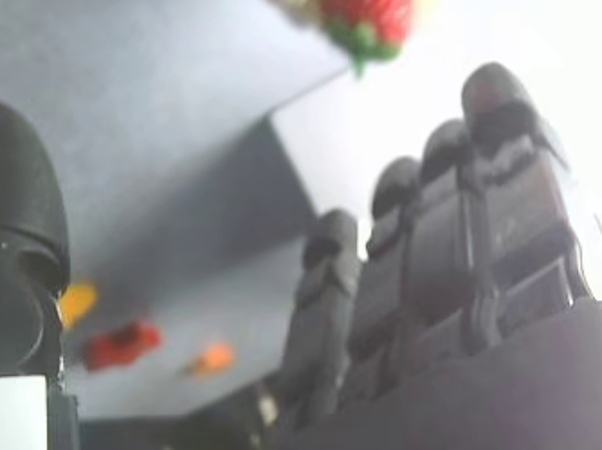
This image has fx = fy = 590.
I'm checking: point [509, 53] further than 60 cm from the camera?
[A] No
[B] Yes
[A] No
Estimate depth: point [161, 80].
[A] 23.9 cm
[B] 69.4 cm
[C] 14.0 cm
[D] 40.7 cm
[A] 23.9 cm
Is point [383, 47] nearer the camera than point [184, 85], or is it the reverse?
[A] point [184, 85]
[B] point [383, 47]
[B] point [383, 47]
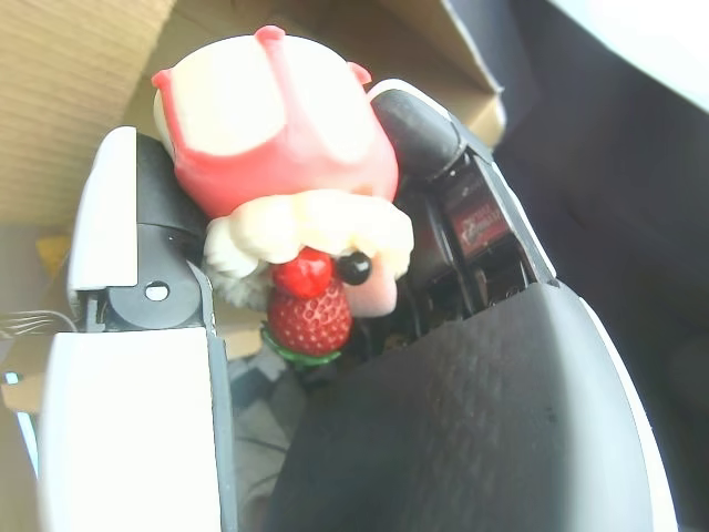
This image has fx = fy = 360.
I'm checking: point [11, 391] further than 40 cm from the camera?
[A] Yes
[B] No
[B] No
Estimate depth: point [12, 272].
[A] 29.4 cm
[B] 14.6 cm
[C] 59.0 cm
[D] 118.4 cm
[A] 29.4 cm
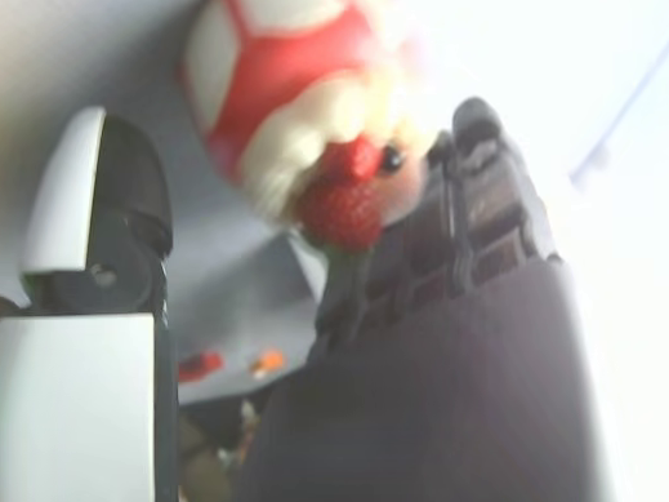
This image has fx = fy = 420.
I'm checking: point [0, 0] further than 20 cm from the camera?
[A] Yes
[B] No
[B] No
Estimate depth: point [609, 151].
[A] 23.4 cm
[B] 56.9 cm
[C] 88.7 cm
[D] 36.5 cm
[D] 36.5 cm
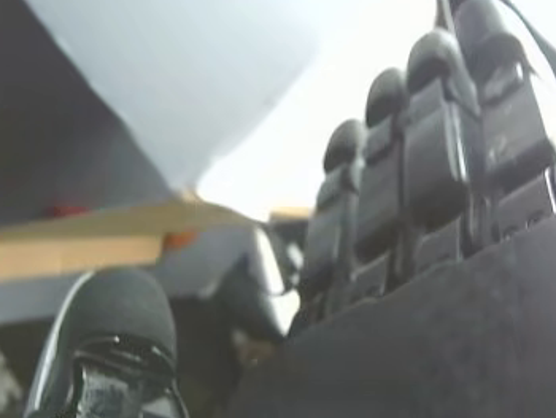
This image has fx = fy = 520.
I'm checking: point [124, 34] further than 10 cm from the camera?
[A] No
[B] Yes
[B] Yes
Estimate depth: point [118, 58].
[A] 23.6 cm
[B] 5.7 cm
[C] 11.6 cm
[A] 23.6 cm
